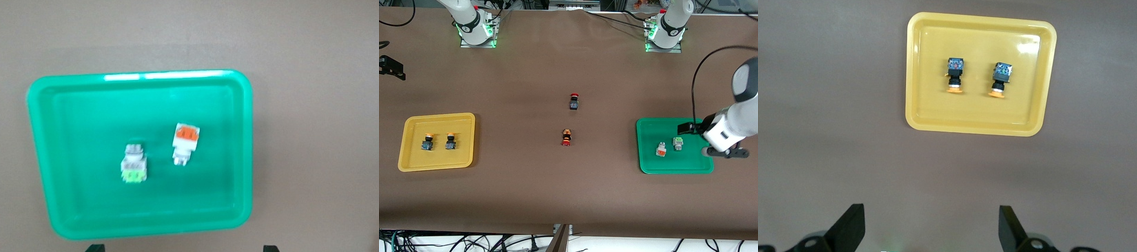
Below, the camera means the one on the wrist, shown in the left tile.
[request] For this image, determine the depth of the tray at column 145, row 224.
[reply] 453mm
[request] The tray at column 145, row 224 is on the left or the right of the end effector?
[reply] Left
